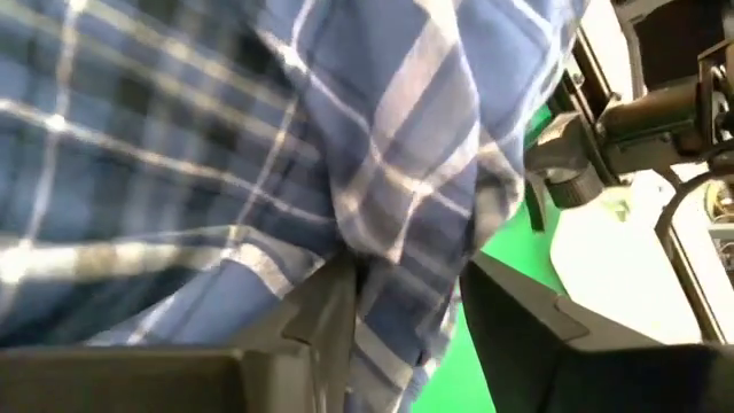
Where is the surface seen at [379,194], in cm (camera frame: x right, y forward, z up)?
(0.3, 9.2, 0.3)

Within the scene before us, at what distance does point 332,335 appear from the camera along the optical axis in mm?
73

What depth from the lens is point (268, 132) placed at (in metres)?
0.11

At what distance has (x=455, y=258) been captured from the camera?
0.09 metres

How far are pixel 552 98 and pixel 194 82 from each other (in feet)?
0.93

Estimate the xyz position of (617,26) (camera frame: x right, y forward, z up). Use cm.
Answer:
(26.8, 39.4, 19.4)

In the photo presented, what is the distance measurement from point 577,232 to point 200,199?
10.62 inches

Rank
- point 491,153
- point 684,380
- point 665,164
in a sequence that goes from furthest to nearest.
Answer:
point 665,164, point 491,153, point 684,380

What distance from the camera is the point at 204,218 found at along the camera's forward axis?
0.351 ft

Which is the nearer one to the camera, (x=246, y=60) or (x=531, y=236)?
(x=246, y=60)

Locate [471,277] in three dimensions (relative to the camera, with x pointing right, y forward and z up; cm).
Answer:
(2.6, 9.1, -1.7)

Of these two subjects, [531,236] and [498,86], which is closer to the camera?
[498,86]

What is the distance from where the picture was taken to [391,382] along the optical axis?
10.0 centimetres

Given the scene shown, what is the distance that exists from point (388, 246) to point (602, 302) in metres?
0.25

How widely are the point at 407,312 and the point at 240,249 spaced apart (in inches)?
2.03

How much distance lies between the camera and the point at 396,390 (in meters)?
0.10

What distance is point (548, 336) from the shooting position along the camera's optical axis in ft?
0.20

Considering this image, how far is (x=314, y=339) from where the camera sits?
0.06 m

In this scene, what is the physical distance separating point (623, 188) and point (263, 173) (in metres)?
0.30

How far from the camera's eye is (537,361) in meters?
0.07

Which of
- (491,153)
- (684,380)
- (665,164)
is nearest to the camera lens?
(684,380)
